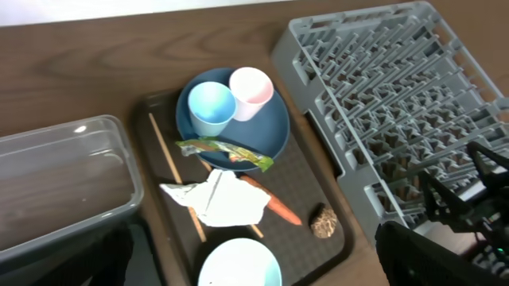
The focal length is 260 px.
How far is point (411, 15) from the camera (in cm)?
71.4
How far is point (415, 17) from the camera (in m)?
0.716
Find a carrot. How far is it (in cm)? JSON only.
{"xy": [276, 206], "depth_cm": 44.5}
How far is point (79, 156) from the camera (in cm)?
40.3
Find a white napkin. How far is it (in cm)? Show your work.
Location: (228, 202)
Opposite edges: (199, 219), (229, 171)
Apparent size = sqrt((229 - 199)^2 + (219 - 171)^2) = 57 px
Actual size ≈ 9.0 cm
Depth = focal length * actual size / apparent size = 260 * 9.0 / 57 = 41.1 cm
